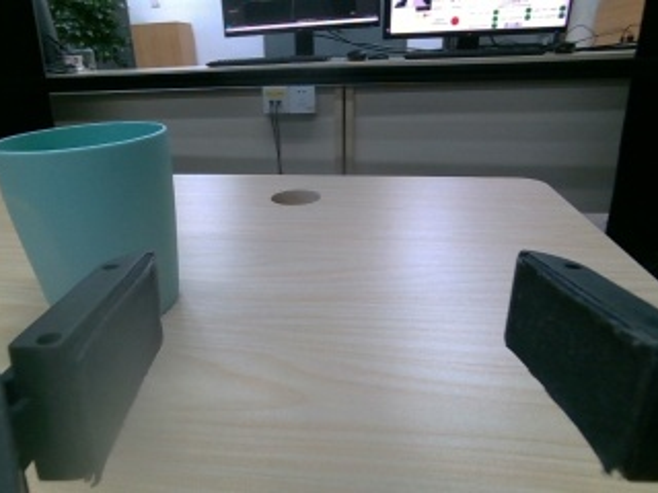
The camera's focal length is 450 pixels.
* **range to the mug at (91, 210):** 8 in
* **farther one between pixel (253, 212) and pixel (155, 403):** Pixel (253, 212)
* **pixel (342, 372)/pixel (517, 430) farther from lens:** Pixel (342, 372)
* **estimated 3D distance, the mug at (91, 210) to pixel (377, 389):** 6 in
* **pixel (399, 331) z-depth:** 9 in
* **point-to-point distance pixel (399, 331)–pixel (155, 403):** 5 in
